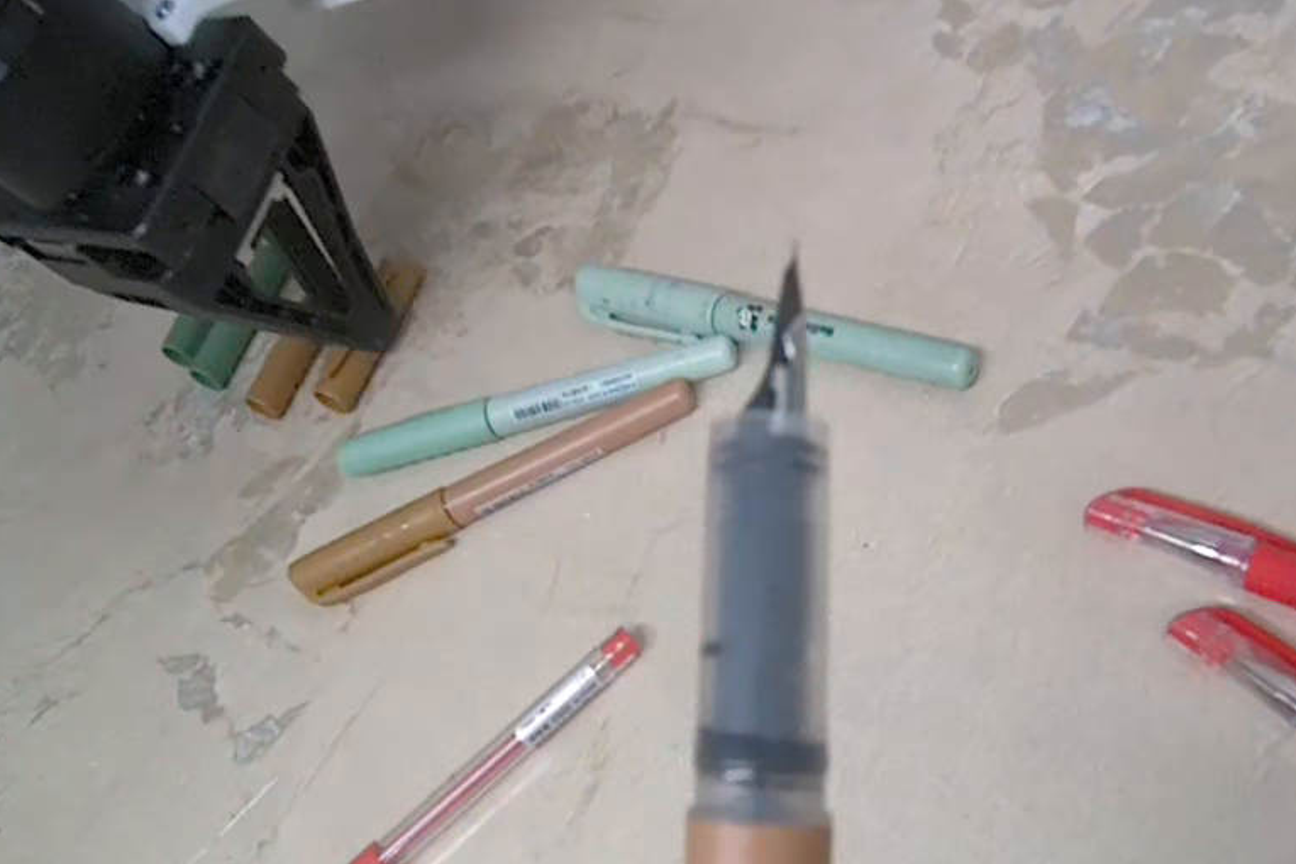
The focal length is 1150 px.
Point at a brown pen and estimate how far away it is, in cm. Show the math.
Position in the image: (398, 541)
Endpoints: (299, 589), (695, 397)
Apparent span = √((695 - 299)² + (589 - 397)²) = 440 px
Physical span ≈ 13.5 cm
Depth = focal length × physical span / apparent span = 1150 × 13.5 / 440 = 35.3 cm
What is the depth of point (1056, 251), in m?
0.30
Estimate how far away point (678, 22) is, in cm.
41.8
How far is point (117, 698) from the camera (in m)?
0.38
